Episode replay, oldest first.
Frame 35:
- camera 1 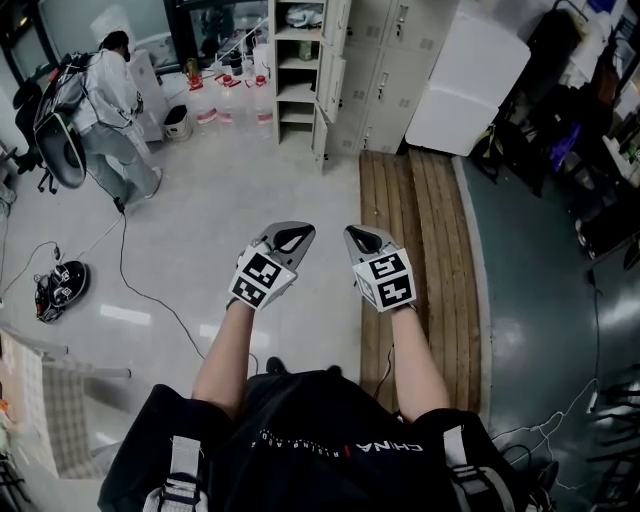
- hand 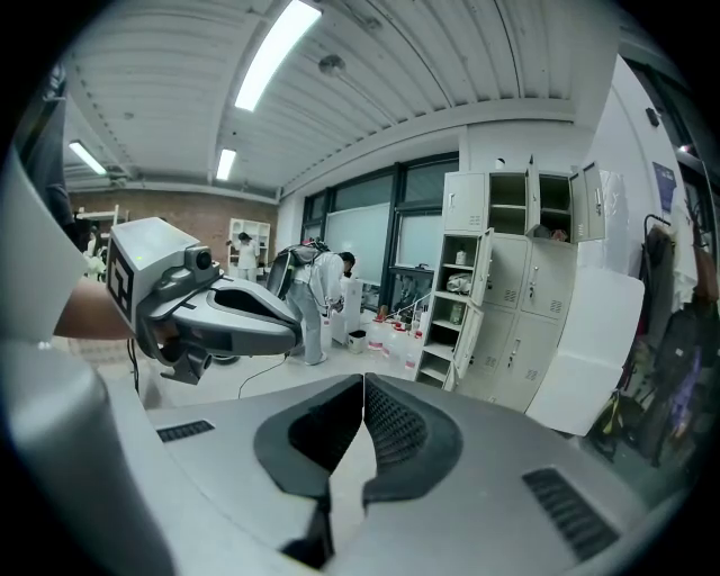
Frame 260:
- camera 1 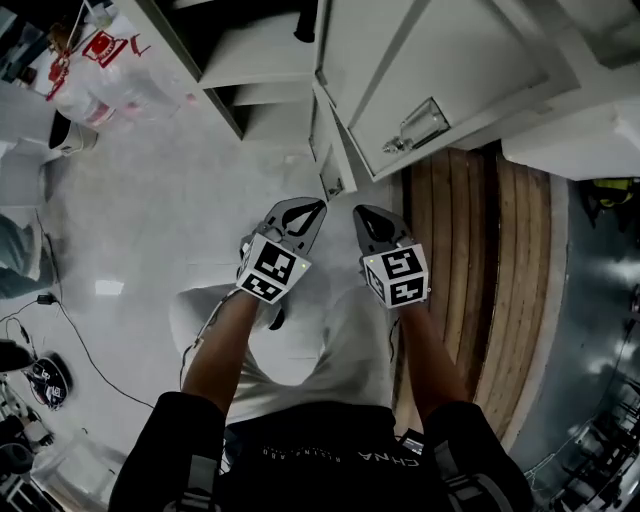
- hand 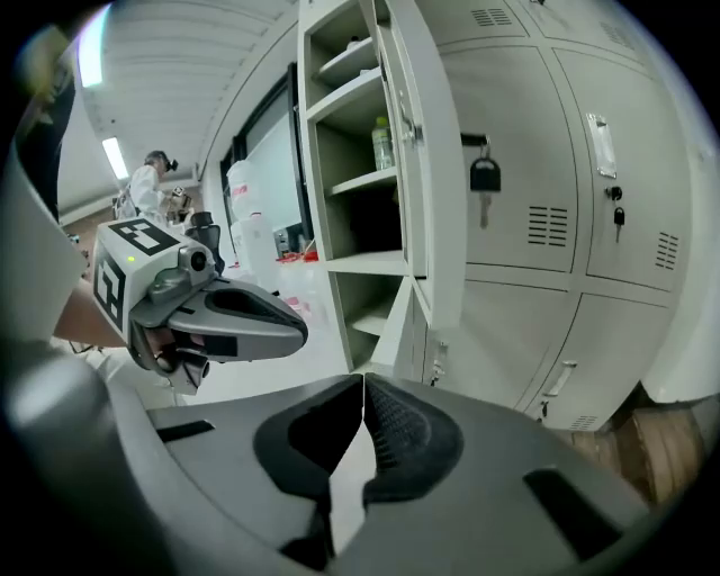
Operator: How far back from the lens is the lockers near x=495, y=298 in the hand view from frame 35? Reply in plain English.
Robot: Roughly 3.2 ft from the viewpoint.
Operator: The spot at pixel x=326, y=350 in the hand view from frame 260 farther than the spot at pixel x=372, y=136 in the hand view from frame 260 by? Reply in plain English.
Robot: The gap is 1.6 ft.
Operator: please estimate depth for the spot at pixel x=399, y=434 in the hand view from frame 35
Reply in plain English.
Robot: About 0.2 ft from the camera.
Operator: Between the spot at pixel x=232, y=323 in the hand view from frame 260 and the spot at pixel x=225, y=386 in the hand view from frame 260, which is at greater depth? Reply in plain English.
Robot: The spot at pixel x=225, y=386 in the hand view from frame 260 is the farther one.
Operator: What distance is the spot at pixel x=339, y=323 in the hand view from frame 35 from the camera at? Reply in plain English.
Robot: The spot at pixel x=339, y=323 in the hand view from frame 35 sits about 7.5 ft away.
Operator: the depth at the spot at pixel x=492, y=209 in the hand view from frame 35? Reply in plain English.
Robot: It's about 3.3 ft away.
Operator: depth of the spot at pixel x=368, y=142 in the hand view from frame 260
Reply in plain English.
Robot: Looks like 1.9 ft.
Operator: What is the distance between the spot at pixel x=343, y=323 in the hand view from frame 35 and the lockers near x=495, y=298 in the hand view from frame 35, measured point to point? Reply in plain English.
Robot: roughly 5.7 ft
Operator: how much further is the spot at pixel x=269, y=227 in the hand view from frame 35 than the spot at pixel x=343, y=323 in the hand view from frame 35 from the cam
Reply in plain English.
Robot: Something like 6.7 ft.
